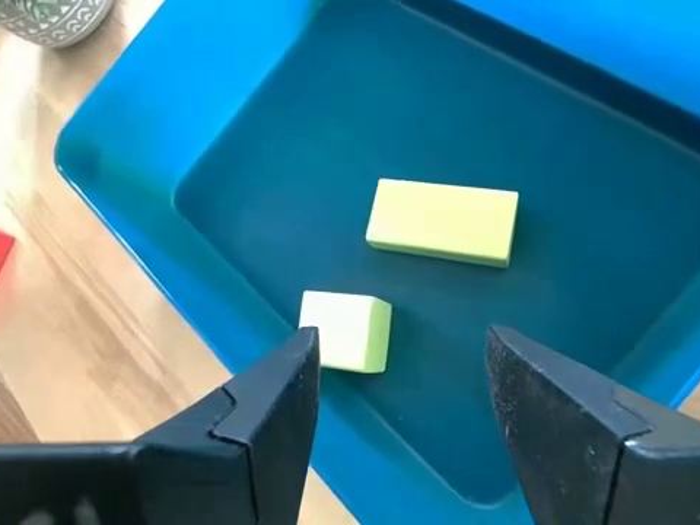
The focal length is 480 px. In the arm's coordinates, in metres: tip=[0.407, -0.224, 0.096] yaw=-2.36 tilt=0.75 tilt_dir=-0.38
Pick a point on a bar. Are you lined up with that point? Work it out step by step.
Bar: at (442, 223)
Where the gripper would land if lowered straight down: (470, 377)
Error right in the picture ≈ -0.004 m
Error up in the picture ≈ 0.061 m
Picture right, in the arm's axes = (cos(yaw), sin(yaw)) = (cos(-2.36), sin(-2.36)) = (-0.710, -0.704)
Picture up, in the arm's axes = (-sin(yaw), cos(yaw)) = (0.704, -0.710)
Move = error right × picture right + error up × picture up = -0.004 × (-0.710, -0.704) + 0.061 × (0.704, -0.710) = (0.046, -0.040) m
New position = tip + move = (0.407, -0.224) + (0.046, -0.040) = (0.453, -0.264) m
Length of the move = √(0.046² + (-0.040)²) = 0.061 m
Lined up (within 0.02 m)? 0.061 ≥ 0.02, so no
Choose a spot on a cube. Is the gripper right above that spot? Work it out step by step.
Cube: at (347, 331)
Where the gripper would land if lowered straight down: (470, 377)
Error right in the picture ≈ -0.043 m
Error up in the picture ≈ 0.016 m
Picture right, in the arm's axes = (cos(yaw), sin(yaw)) = (cos(-2.36), sin(-2.36)) = (-0.710, -0.704)
Picture up, in the arm's axes = (-sin(yaw), cos(yaw)) = (0.704, -0.710)
Move = error right × picture right + error up × picture up = -0.043 × (-0.710, -0.704) + 0.016 × (0.704, -0.710) = (0.042, 0.019) m
New position = tip + move = (0.407, -0.224) + (0.042, 0.019) = (0.449, -0.205) m
Length of the move = √(0.042² + 0.019²) = 0.046 m
Lined up (within 0.02 m)? 0.046 ≥ 0.02, so no
